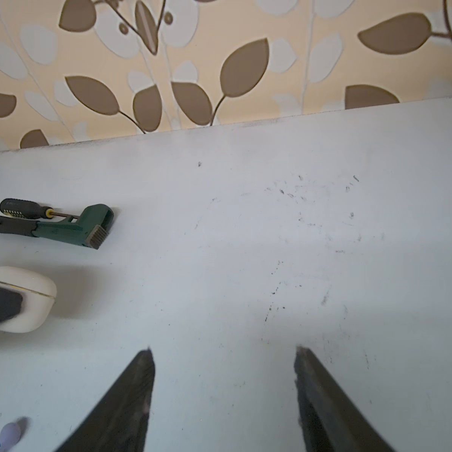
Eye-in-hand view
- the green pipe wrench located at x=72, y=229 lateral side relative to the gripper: Left
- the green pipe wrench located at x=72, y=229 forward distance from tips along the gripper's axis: 24.4cm
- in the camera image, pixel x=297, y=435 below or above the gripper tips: Below
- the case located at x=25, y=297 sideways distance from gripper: 16.8cm to the left
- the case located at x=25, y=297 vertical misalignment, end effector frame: 6.2cm down
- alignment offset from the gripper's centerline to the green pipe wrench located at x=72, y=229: 20.8cm to the left / 7.7cm down
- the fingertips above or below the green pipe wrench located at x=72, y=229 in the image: Below
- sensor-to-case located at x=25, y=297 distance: 21.5cm
